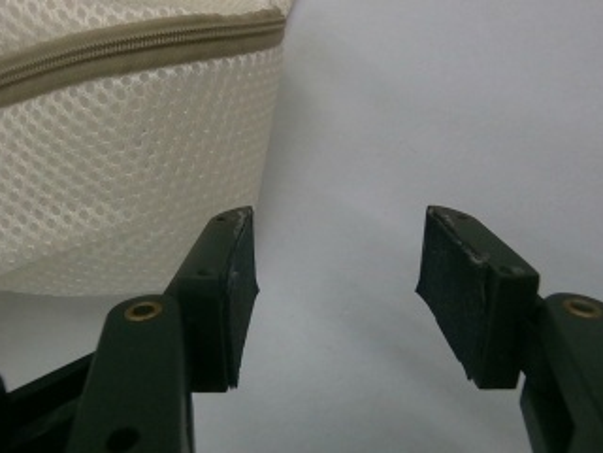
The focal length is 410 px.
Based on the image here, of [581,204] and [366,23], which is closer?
[581,204]

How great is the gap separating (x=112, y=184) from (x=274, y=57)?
0.237 feet

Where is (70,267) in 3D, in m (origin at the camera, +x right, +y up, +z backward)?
(-0.082, -0.014, -0.147)

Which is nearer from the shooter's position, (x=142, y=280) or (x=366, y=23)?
(x=142, y=280)

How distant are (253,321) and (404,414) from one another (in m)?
0.066

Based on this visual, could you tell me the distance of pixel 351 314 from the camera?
15.6 centimetres

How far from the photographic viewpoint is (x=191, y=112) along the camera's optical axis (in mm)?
136

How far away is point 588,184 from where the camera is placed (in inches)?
6.21

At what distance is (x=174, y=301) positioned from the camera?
73 millimetres

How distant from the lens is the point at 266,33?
0.137m

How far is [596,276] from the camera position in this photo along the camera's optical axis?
14.1cm

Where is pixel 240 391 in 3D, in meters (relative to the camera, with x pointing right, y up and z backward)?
(-0.023, -0.062, -0.154)

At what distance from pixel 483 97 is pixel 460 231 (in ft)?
0.423

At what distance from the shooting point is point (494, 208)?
0.533 feet

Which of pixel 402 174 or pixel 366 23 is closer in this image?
pixel 402 174

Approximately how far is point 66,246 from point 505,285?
0.126 m

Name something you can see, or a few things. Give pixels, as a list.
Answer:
- zipper (95, 50)

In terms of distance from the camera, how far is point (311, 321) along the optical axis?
15.9 cm
